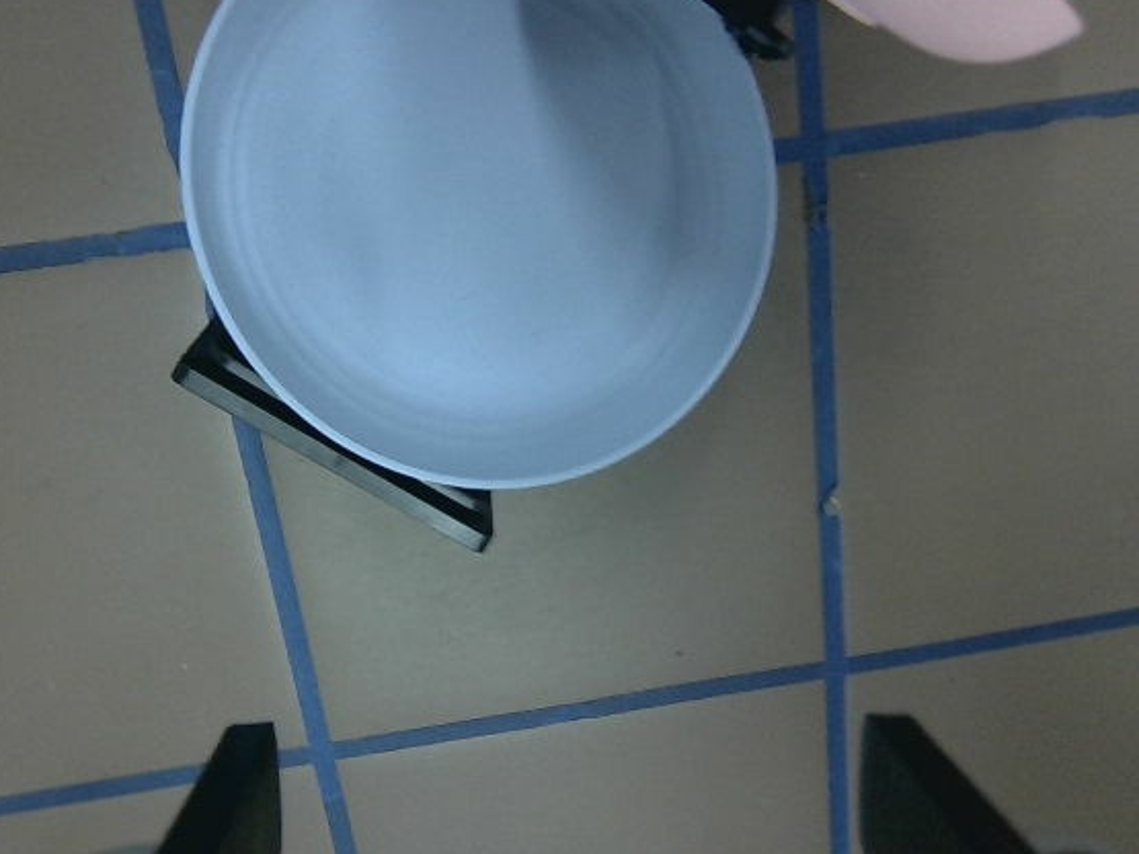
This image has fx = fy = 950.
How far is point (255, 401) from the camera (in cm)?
30.7
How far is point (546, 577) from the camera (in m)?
0.422
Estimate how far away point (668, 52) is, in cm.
32.9
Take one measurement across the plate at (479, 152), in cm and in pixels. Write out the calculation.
Real size ~ 18.8 cm
Opposite edges: (183, 197), (774, 197)
Apparent size = 774 - 183 = 591 px
